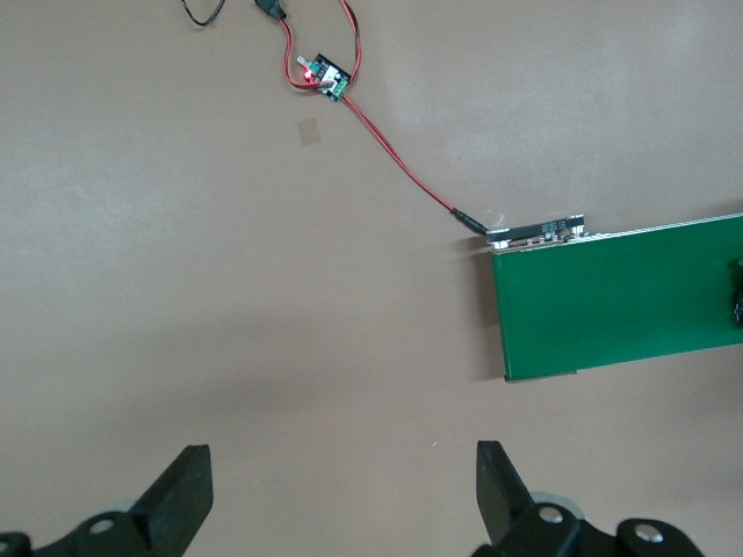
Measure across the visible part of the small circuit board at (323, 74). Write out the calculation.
True size ≈ 6.2 cm
Endpoints: (303, 58), (344, 90)
Apparent size = √((344 − 303)² + (90 − 58)²) = 52 px
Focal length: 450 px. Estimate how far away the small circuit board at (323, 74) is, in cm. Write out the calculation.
Distance = focal length × true size / apparent size = 450 × 6.2 / 52 = 53.7 cm
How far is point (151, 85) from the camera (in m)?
0.536
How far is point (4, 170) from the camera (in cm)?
55.0
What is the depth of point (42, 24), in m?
0.526
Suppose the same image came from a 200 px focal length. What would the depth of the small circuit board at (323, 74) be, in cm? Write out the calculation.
Distance = focal length × true size / apparent size = 200 × 6.2 / 52 = 23.8 cm
